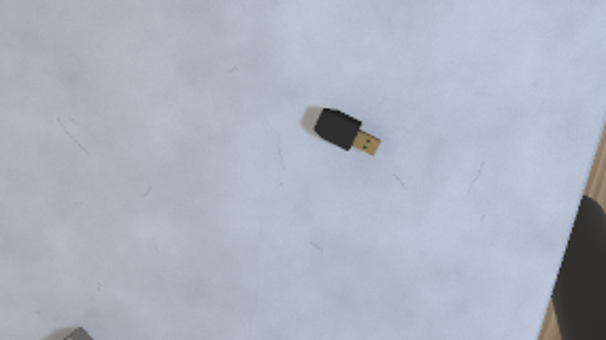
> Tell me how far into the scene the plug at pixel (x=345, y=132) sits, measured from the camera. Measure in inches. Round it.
16 inches
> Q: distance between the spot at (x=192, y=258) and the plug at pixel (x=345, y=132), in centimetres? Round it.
11 centimetres
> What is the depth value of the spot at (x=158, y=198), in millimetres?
437 millimetres
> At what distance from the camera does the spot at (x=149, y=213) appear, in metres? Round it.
0.44 metres
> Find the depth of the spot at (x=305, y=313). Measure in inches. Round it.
17 inches
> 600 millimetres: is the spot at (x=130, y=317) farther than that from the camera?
No
